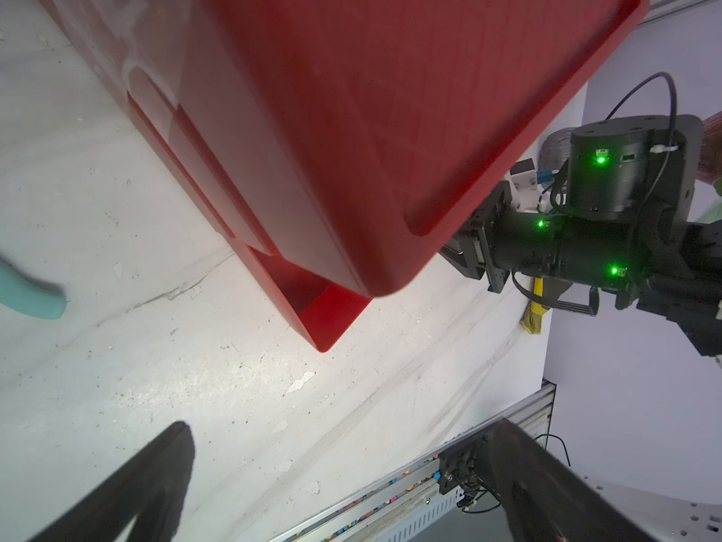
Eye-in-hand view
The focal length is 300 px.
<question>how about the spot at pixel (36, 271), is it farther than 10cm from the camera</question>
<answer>Yes</answer>
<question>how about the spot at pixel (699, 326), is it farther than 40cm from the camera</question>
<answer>No</answer>
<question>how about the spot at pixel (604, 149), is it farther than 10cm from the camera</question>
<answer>Yes</answer>
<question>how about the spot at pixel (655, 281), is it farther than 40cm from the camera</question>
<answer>No</answer>
